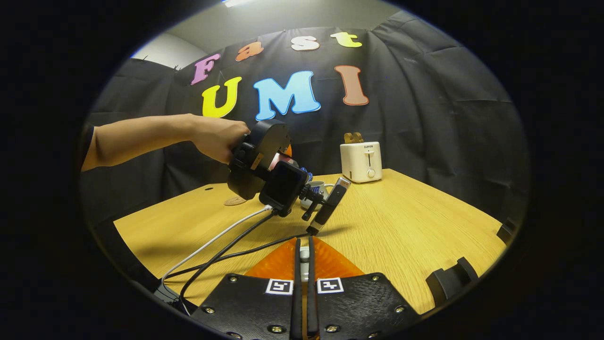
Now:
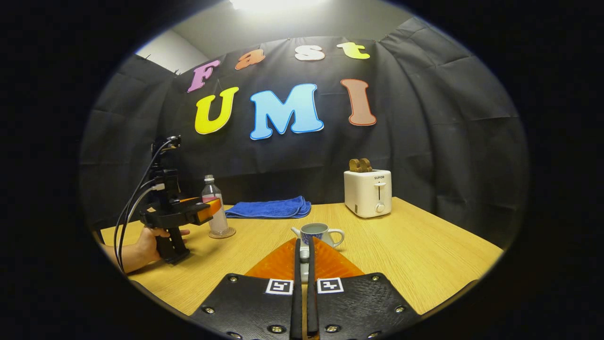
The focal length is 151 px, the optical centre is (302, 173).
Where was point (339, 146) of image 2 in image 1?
[335, 124]
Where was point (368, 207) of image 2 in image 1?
[361, 172]
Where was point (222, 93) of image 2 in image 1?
[226, 83]
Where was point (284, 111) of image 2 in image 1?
[284, 95]
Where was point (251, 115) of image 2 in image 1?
[255, 100]
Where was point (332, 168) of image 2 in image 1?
[330, 142]
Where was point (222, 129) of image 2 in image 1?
[229, 114]
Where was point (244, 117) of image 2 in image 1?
[249, 102]
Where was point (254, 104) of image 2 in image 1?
[257, 91]
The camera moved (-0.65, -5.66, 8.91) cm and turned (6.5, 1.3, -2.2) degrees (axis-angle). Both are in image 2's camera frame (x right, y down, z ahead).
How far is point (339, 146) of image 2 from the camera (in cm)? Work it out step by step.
In image 1: (335, 124)
Lens distortion: too large to triangulate
Depth ≈ 64.8 cm
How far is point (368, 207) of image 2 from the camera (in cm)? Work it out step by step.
In image 1: (361, 172)
Lens distortion: too large to triangulate
Depth ≈ 41.8 cm
